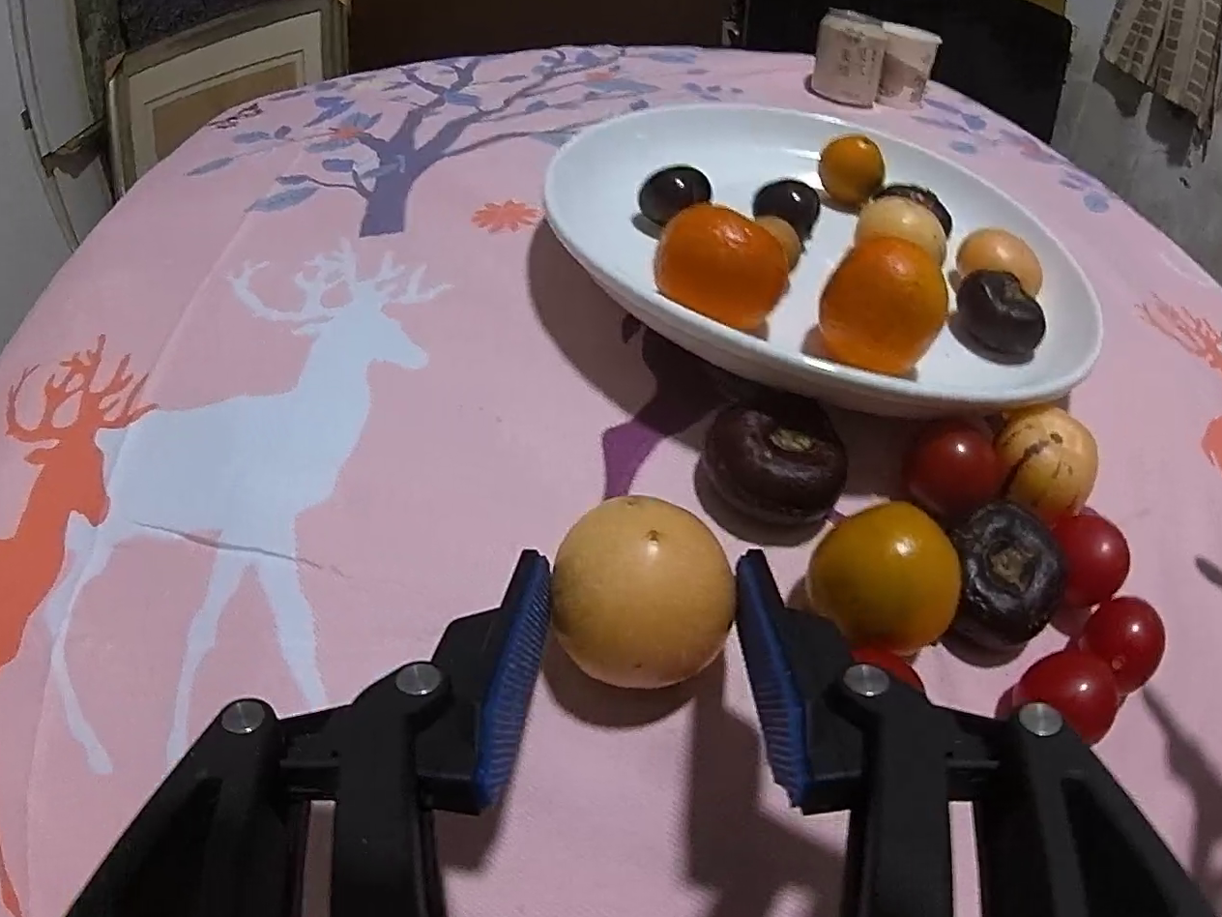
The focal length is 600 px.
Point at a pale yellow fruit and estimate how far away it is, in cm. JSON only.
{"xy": [642, 593], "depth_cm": 10.6}
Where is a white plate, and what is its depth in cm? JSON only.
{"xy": [592, 201], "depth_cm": 24.8}
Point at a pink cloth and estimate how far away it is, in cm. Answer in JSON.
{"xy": [456, 385], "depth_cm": 19.4}
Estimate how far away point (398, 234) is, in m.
0.260
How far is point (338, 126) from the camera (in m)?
0.374
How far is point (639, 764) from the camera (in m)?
0.116
